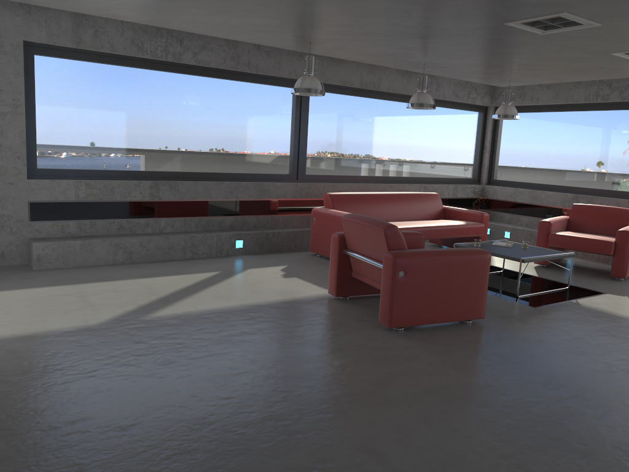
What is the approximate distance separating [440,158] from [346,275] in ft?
17.5

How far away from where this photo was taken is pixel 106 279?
572 cm

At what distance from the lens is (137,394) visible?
10.5ft

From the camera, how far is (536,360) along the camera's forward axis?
13.4 feet

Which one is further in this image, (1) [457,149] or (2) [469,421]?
(1) [457,149]

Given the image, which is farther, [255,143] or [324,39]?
[255,143]

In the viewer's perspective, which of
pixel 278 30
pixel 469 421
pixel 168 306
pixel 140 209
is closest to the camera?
pixel 469 421

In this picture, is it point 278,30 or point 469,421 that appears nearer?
point 469,421

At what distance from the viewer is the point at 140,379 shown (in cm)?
339

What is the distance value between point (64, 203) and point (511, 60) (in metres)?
5.54

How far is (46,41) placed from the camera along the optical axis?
19.6 ft

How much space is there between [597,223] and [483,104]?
341 cm

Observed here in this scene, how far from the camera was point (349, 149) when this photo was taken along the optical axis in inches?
345

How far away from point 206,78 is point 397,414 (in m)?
5.50

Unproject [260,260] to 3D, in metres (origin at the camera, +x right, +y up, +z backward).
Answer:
(-0.70, -0.32, -7.14)

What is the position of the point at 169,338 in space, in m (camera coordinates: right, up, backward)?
(-1.10, -0.77, -4.12)

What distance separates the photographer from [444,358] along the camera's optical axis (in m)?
4.02

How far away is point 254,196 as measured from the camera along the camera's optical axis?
776 cm

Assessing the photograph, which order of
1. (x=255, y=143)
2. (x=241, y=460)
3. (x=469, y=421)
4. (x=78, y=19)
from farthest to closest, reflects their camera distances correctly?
(x=255, y=143)
(x=78, y=19)
(x=469, y=421)
(x=241, y=460)

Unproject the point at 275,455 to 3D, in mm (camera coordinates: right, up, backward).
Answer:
(-188, -1060, -2630)

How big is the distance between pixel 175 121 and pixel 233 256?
191 cm

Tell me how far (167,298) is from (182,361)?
1.56 meters

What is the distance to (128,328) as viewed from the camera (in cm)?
429
